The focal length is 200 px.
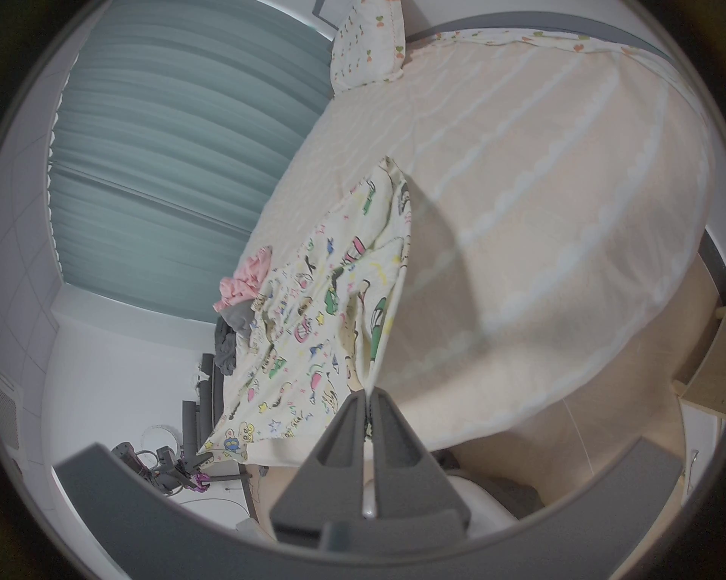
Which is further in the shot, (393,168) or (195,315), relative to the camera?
(195,315)

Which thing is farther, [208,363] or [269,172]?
[208,363]

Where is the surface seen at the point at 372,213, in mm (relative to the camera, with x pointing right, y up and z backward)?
(13, 94, -231)

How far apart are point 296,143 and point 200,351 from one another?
260.8 centimetres

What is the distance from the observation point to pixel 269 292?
20.12 inches

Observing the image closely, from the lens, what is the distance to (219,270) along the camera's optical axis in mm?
1798

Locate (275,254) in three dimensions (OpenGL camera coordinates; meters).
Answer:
(-0.300, 0.124, -0.639)

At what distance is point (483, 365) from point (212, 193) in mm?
1941

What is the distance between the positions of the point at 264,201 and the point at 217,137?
2.135 ft

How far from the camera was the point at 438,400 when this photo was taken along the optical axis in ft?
0.500

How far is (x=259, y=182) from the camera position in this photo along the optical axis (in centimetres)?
136.5

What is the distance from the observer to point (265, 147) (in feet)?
3.876

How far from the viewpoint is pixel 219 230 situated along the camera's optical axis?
150.8cm

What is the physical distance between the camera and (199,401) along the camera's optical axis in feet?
5.763

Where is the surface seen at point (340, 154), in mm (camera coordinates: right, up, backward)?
(-60, 366, -462)

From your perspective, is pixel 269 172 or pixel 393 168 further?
pixel 269 172

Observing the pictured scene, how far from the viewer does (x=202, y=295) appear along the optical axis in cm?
192.4

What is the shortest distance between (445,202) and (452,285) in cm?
9.9

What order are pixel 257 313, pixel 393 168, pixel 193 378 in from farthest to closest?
1. pixel 193 378
2. pixel 257 313
3. pixel 393 168

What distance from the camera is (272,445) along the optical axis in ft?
1.211

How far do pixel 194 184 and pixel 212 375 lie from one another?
6.998 feet

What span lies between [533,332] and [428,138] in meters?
0.286

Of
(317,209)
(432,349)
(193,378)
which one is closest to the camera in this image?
(432,349)
